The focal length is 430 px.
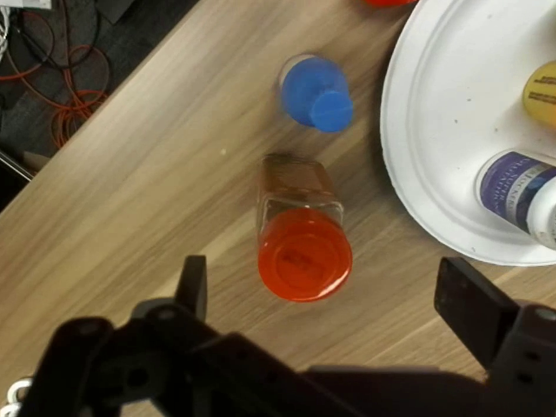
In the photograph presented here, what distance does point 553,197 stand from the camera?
23.7 centimetres

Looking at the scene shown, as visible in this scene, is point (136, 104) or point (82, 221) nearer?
point (136, 104)

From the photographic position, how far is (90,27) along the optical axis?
1.291 meters

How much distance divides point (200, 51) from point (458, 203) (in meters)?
0.192

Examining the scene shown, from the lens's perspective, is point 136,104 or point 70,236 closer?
point 136,104

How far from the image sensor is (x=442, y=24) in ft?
0.834

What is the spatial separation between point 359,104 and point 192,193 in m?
0.126

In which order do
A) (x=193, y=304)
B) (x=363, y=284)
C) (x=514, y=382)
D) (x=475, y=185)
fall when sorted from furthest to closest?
1. (x=363, y=284)
2. (x=475, y=185)
3. (x=193, y=304)
4. (x=514, y=382)

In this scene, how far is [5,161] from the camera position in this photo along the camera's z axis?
135.8 cm

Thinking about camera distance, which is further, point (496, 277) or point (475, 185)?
point (496, 277)

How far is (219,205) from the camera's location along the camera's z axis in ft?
0.991

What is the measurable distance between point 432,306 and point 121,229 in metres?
0.243

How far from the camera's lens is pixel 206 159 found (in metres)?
0.289

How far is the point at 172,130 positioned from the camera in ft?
0.921

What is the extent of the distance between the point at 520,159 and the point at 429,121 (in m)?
0.058

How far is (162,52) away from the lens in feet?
0.861

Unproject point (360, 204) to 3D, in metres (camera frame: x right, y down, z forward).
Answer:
(0.057, -0.002, 0.308)

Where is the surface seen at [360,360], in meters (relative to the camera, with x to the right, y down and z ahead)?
(0.068, 0.125, 0.361)

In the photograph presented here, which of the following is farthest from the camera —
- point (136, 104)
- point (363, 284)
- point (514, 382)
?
point (363, 284)

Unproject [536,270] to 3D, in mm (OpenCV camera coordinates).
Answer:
(191, 46, 337)

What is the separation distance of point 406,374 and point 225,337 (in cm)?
4.1

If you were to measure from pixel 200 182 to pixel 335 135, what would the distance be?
96 mm

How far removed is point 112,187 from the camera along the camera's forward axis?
0.962 ft
